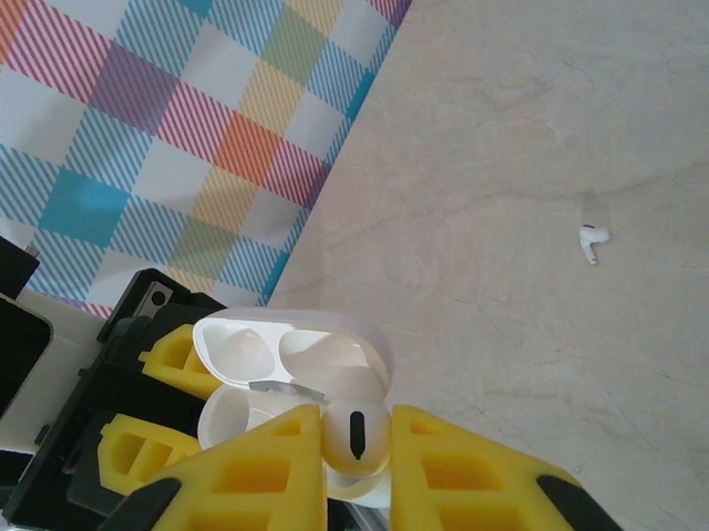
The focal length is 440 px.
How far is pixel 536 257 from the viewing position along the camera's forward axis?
399mm

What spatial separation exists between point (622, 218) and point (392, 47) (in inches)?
18.81

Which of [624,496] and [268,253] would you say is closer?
[624,496]

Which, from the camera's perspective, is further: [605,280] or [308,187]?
[308,187]

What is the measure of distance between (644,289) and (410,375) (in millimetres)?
233

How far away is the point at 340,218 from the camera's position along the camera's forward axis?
0.648m

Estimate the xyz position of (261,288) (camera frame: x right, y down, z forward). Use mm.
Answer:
(-156, 38, 780)

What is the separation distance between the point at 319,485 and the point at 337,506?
0.478m

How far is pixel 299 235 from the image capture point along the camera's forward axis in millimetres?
784

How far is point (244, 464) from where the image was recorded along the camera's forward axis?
7.1cm

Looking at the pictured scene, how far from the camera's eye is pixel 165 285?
0.603 ft

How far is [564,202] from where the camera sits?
395 mm

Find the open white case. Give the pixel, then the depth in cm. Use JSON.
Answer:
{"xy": [290, 352], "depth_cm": 10.6}

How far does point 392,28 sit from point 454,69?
0.256m

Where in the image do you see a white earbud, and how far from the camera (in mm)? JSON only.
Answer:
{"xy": [356, 437], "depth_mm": 87}

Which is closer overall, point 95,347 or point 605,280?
point 95,347

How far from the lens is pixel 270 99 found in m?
0.678

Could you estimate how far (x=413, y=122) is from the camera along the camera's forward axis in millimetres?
589

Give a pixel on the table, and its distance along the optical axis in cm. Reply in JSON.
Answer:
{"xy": [522, 121], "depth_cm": 45.6}

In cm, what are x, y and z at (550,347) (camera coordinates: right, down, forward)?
(17.0, 6.8, 36.6)
